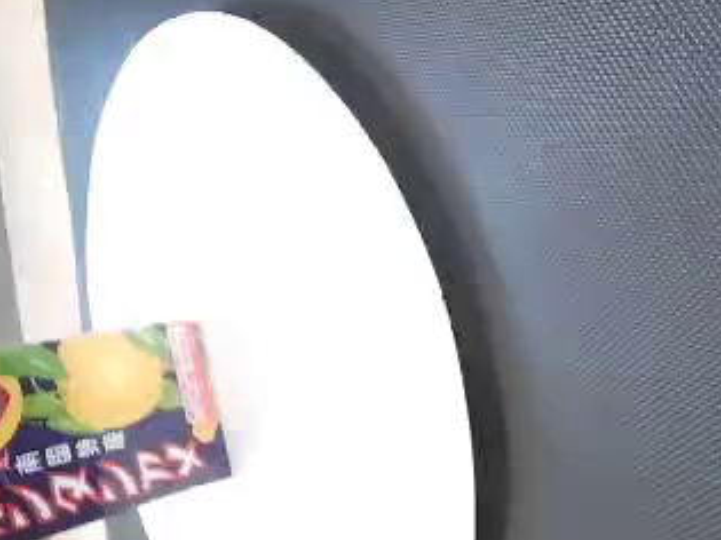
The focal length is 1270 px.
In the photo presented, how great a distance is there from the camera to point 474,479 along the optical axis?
7.55 inches

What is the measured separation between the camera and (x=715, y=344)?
5.89 inches

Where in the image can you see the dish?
(326,493)

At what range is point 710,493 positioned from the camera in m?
0.155

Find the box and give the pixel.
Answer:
(49, 447)

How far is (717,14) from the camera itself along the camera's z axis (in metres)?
0.138
